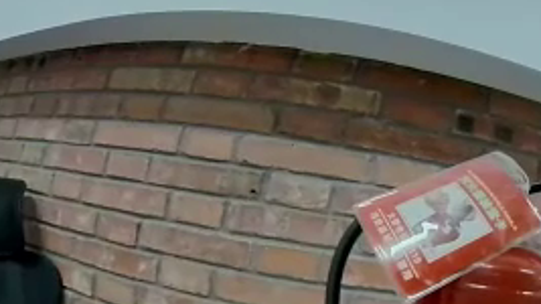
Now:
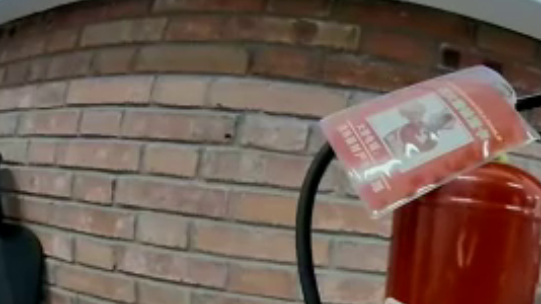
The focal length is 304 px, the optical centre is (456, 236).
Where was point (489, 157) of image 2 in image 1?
[505, 245]
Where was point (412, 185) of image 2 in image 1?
[437, 274]
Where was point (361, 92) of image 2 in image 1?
[381, 155]
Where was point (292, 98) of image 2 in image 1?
[316, 158]
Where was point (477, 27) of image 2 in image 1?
[489, 94]
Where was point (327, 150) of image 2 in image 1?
[356, 228]
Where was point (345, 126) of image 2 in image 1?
[376, 214]
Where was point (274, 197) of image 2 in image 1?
[296, 252]
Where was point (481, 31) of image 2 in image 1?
[493, 97]
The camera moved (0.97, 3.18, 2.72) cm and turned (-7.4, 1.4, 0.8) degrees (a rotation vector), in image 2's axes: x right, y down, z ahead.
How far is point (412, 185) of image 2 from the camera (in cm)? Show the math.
In image 1: (437, 274)
Lens distortion: small
With the camera's turn undone = (437, 274) rotated by (7.4, -1.4, -0.8) degrees = (430, 235)
Parallax in y = 235 - 185 = 50 px
Pixels from centre = 235 - 236 = -1 px
Depth = (focal length * move down - pixels from centre * move ahead) / parallax = (304 * 3.18 - (-1) * 2.72) / 50 = (966.72 - (-2.72)) / 50 = 969.44 / 50 = 19.4 cm
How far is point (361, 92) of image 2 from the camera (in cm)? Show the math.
In image 1: (381, 155)
Lens distortion: too large to triangulate
Depth by eye ≈ 45.6 cm
